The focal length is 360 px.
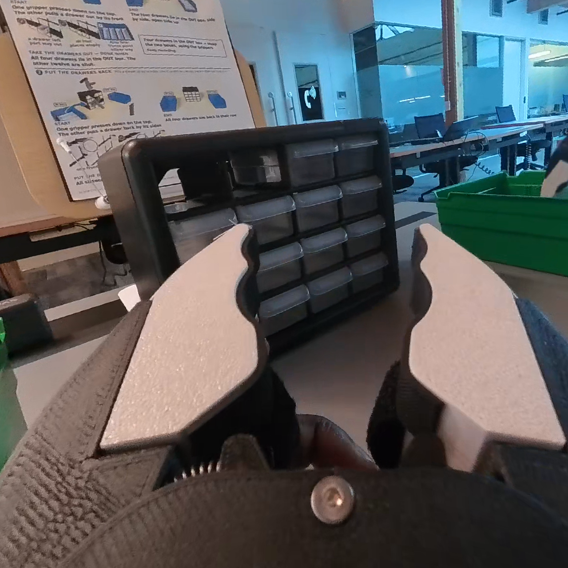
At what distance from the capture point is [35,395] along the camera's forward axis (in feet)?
1.303

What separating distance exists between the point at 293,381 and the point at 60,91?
18.62 inches

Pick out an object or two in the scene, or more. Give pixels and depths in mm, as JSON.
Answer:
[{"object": "black drawer cabinet", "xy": [261, 215], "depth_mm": 323}, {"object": "green bin", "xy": [565, 233], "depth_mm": 373}, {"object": "instruction poster", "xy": [95, 12], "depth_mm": 500}]

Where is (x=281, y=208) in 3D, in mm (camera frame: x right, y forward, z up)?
(0, 332, 70)

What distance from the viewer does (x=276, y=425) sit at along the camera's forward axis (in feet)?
0.518

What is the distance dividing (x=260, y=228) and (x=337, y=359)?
0.143 meters

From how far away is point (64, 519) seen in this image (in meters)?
0.059

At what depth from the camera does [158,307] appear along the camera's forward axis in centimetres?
9.4

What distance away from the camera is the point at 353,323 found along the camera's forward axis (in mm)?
399

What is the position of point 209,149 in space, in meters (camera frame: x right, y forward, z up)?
(-0.056, 0.283, 0.105)

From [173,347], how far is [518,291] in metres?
0.431

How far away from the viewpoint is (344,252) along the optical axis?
39.6cm

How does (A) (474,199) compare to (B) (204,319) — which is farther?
(A) (474,199)

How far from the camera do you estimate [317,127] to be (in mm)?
328

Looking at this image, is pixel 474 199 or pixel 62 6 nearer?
pixel 474 199

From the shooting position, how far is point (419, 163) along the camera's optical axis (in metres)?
2.553

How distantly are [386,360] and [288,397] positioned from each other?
0.169 meters

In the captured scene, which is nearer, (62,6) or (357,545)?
(357,545)
